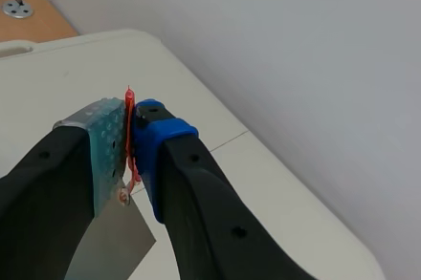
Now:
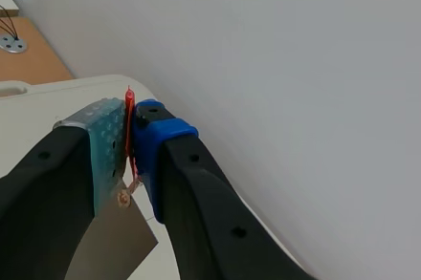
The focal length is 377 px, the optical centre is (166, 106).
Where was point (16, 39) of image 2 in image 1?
[21, 4]
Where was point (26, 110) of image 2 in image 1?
[33, 69]
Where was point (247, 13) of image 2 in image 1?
out of view
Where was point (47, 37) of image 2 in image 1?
[53, 0]
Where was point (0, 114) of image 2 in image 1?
[6, 74]
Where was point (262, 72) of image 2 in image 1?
[283, 12]
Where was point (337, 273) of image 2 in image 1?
[372, 222]
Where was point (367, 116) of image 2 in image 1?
[404, 49]
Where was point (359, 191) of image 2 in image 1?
[395, 134]
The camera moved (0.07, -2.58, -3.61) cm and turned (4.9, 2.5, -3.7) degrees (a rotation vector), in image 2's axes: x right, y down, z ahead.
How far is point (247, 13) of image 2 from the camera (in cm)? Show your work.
Match in image 1: out of view, so can't triangulate
Depth by eye ≈ 61.7 cm
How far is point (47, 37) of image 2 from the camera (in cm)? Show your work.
Match in image 1: (53, 0)
Lens distortion: small
Corrected for the turn = (53, 0) rotated by (-4.9, -2.5, 3.7) degrees = (43, 25)
Shift in y = 25 − 37 = -12 px
Pixels from centre = 25 − 106 = -81 px
Depth = (focal length × move down − pixels from centre × move ahead) ÷ shift = (377 × (-2.58) − (-81) × (-3.61)) ÷ (-12) = (-972.66 − 292.41) ÷ (-12) = -1265.07 ÷ (-12) = 105.4 cm
